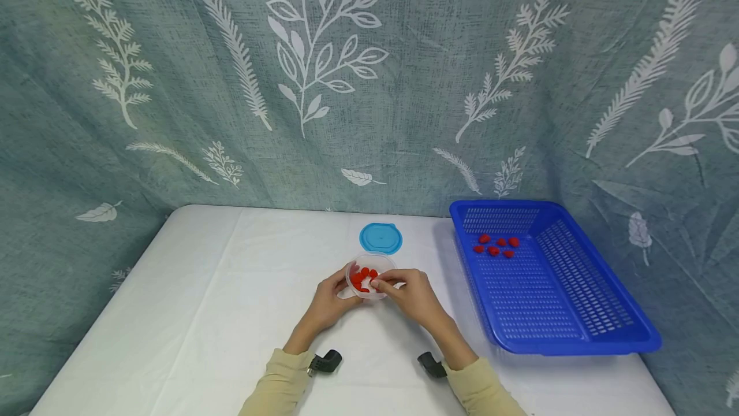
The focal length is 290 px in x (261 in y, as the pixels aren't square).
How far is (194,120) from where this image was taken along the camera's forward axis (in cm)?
53.1

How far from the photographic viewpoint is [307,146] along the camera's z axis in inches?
22.11

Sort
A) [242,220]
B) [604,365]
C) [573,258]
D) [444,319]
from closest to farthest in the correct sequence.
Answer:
[444,319] < [604,365] < [573,258] < [242,220]

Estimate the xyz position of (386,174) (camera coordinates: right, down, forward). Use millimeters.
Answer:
(57, -80, 627)

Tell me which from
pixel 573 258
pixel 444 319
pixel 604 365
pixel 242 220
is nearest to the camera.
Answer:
pixel 444 319

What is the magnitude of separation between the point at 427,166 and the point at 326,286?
342 millimetres

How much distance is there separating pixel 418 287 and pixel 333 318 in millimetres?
171

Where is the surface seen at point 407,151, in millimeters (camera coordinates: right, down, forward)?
(95, -125, 580)

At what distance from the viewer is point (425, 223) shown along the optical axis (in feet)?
2.408

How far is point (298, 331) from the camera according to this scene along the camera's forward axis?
479 millimetres

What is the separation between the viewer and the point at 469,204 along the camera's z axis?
0.649 m

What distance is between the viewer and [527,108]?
1.658ft

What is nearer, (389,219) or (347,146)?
(347,146)

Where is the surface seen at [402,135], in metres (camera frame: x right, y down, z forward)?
(0.079, -0.153, 0.547)

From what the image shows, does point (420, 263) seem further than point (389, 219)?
No

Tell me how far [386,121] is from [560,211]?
0.455 m

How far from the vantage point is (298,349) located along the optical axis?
459mm

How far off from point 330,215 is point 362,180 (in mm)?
164

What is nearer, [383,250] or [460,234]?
[460,234]

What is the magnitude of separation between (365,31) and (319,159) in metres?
0.261

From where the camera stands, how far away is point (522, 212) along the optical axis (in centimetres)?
66.9

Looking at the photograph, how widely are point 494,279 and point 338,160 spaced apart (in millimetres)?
437

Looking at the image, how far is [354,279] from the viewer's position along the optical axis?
0.581 metres
